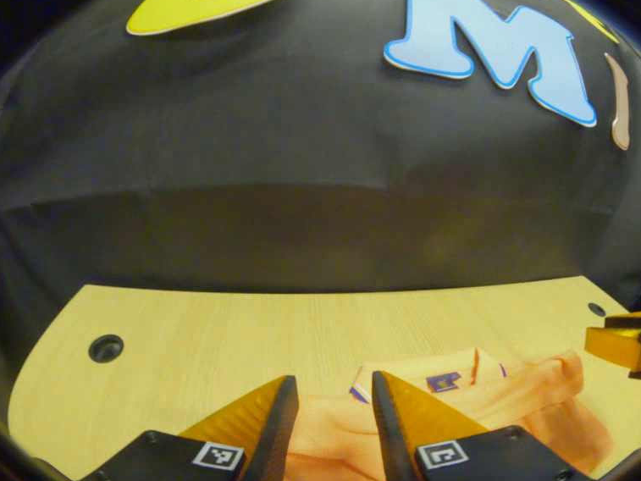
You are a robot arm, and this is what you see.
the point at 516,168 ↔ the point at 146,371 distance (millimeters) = 582
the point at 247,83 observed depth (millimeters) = 278
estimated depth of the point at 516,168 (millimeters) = 319
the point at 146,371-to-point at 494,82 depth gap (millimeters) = 35
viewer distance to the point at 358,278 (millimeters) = 392
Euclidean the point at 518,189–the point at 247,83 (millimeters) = 422
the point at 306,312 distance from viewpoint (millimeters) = 357
